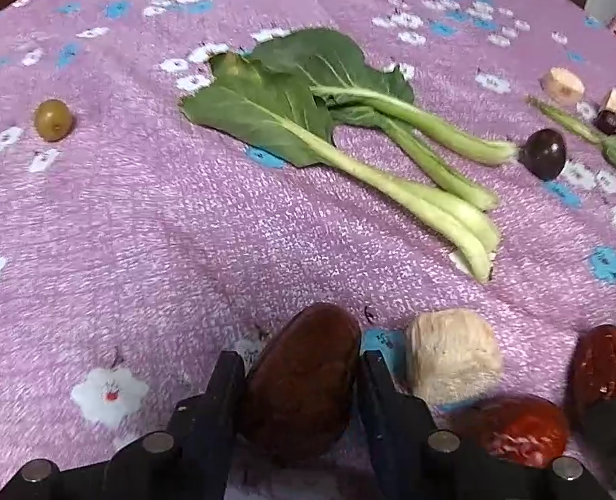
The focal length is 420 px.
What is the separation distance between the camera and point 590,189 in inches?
7.69

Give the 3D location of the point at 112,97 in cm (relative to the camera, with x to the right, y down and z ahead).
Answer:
(-11.7, -9.2, 21.8)

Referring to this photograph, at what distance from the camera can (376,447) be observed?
90 mm

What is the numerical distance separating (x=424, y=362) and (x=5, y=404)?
14.9cm

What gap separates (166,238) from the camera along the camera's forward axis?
16.1 cm

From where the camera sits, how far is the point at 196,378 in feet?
0.427

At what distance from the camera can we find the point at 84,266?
0.153m

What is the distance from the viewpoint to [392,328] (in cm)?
14.3

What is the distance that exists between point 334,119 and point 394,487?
0.175m

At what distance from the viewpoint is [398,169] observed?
0.188 meters

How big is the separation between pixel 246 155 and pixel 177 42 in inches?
5.56

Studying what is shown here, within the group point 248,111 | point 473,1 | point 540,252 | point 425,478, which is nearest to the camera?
point 425,478

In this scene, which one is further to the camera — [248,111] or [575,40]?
[575,40]

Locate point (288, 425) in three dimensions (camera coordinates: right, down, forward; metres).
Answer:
(-0.005, 0.045, 0.099)

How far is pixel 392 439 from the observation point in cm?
8.0

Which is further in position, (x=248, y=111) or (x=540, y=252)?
(x=248, y=111)

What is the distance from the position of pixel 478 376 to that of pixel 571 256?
92 millimetres

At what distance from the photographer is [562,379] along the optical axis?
0.431ft

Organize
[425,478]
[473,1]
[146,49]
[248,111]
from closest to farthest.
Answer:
[425,478] → [248,111] → [146,49] → [473,1]

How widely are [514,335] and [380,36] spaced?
9.17 inches

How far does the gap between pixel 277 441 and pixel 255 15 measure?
0.302 m

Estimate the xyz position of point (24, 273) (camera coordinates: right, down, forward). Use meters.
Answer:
(-0.122, 0.010, 0.148)

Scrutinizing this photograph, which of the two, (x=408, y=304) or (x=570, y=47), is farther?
(x=570, y=47)
